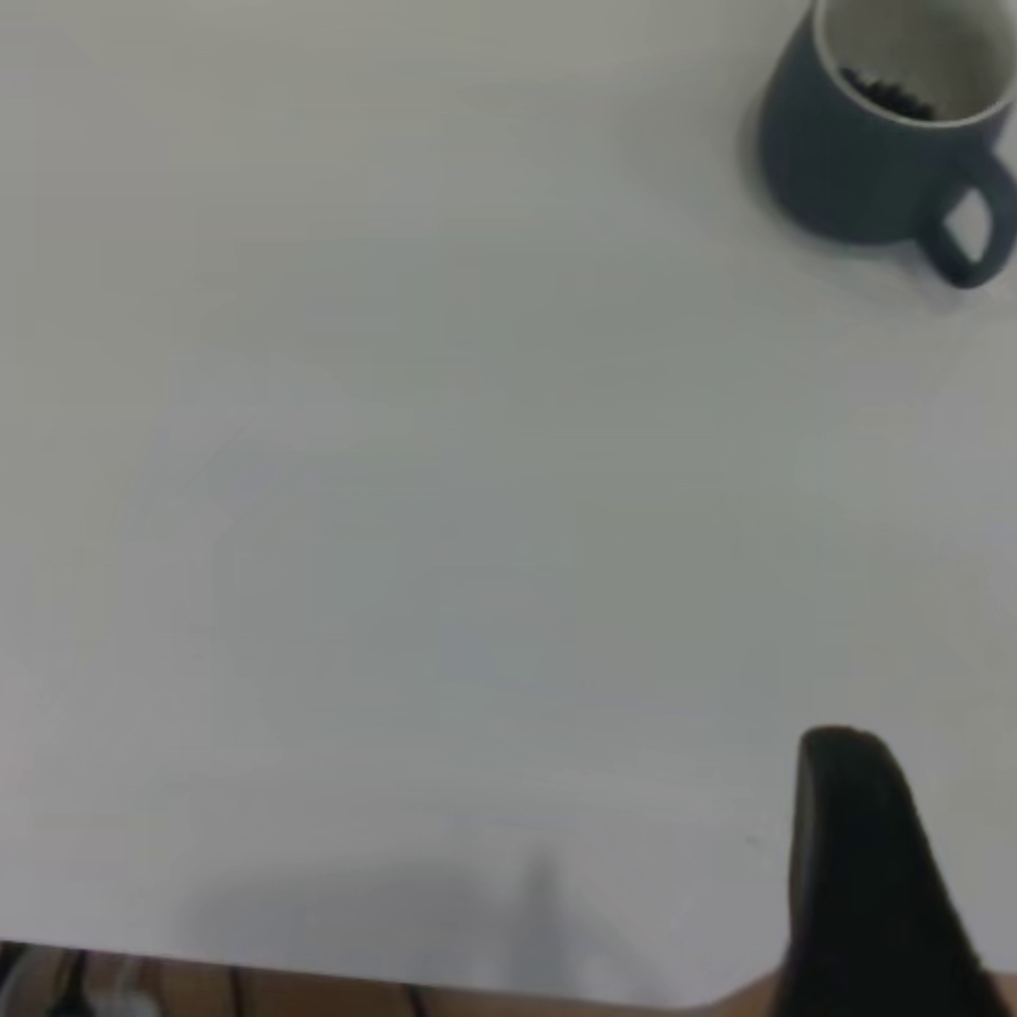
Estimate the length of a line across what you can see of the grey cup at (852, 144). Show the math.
Physical size: about 10.5 cm
Edge pixels: (755, 144), (996, 144)
Apparent size = 996 - 755 = 241 px
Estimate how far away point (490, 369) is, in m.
0.526
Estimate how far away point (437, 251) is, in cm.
54.0
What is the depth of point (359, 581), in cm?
49.4
